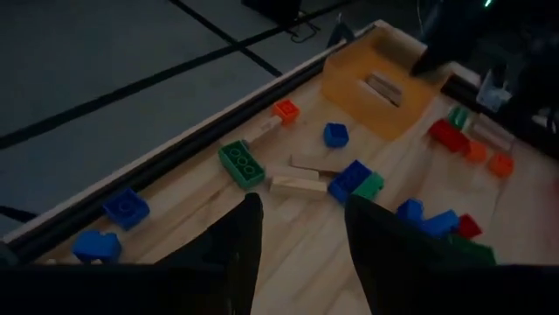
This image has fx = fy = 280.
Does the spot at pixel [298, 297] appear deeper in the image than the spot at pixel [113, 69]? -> no
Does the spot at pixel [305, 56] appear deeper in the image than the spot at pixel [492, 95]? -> yes
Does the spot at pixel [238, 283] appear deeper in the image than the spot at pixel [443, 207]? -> no
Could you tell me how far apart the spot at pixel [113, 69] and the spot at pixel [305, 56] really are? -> approx 129.9 cm
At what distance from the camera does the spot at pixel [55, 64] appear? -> The depth is 152.9 cm.
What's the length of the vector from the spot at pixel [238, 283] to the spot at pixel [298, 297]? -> The distance is about 26.7 cm.
